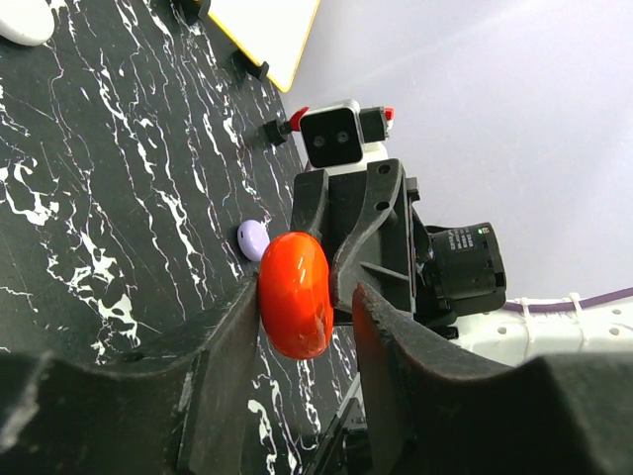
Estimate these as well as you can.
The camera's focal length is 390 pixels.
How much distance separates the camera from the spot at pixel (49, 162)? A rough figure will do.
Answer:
About 26 cm.
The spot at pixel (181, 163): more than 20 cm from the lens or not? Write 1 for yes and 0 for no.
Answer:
1
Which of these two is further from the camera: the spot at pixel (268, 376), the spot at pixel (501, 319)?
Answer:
The spot at pixel (268, 376).
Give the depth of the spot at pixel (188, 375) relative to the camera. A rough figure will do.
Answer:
About 6 cm.
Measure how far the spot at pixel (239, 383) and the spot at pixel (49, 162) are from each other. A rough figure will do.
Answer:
About 24 cm.
